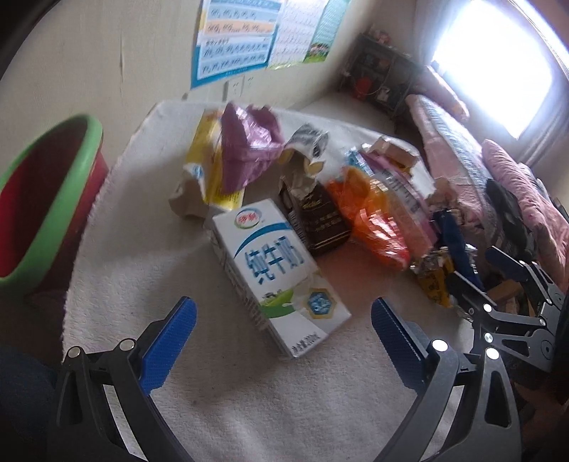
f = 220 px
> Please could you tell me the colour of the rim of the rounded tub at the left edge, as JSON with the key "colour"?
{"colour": "green"}
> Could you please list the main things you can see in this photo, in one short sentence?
I can see a pale table with several packets and crumpled wrappers, a rounded tub, printed sheets on the wall, bedding, a bright window and black gripper fingers.
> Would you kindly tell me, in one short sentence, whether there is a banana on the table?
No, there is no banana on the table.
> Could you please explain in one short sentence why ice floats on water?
Ice floats because water expands as it freezes, making ice less dense than liquid water.
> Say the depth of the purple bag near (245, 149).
15.9 cm
